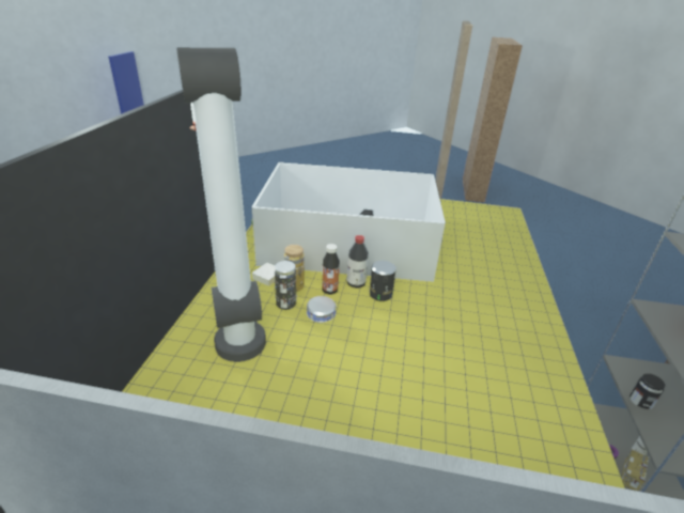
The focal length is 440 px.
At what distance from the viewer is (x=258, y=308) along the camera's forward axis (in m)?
1.060

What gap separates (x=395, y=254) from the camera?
1.414 metres

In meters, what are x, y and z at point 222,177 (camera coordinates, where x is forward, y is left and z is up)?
(0.927, 0.253, 0.167)

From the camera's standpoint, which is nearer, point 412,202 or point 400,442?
point 400,442

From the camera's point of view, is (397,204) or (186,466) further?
(397,204)

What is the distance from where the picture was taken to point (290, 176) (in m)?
1.727

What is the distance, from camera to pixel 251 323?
110.8 cm

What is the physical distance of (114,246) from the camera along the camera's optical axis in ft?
4.435

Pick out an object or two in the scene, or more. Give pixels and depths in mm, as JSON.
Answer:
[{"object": "bottle", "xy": [357, 263], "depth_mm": 1352}, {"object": "box", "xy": [265, 274], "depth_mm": 1404}, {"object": "can", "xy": [321, 309], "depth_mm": 1251}]

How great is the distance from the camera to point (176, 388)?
3.393 ft

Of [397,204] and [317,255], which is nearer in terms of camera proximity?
[317,255]

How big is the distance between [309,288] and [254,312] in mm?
351

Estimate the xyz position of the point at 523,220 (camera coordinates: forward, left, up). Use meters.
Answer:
(1.870, -0.776, 0.153)

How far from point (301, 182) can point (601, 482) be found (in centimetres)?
132.5

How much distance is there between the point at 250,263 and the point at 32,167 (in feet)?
2.198

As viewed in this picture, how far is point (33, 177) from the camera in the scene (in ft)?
3.368

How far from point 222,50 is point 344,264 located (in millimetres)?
775

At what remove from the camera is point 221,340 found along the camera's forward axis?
3.699ft
